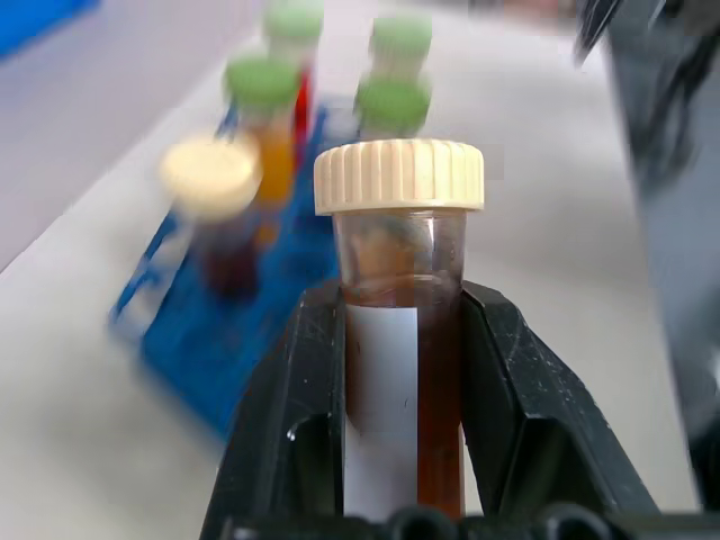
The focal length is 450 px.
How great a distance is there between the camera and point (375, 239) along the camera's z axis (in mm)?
79

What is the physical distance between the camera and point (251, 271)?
0.193 m

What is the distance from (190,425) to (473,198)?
0.596 feet

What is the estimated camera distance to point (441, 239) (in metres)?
0.079

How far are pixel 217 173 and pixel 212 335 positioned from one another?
0.080 metres

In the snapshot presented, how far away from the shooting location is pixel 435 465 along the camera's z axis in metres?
0.082

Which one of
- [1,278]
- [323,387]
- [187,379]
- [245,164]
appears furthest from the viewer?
[1,278]

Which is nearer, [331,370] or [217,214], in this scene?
[331,370]

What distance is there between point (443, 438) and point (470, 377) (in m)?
0.013

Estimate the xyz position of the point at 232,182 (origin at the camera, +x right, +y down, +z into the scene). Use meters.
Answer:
(-0.044, -0.031, 0.152)

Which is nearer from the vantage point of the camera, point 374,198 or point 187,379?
point 374,198

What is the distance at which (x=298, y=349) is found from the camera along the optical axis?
6.9 centimetres

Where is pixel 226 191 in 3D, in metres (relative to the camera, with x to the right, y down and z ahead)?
(-0.045, -0.027, 0.151)

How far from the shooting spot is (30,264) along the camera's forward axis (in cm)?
25.3

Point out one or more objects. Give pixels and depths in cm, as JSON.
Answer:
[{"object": "dark brown tube", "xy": [398, 338], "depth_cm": 7.9}]

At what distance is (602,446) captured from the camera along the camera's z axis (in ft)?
0.188

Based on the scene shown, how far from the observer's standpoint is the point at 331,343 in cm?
7.0

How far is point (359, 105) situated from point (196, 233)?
0.097m
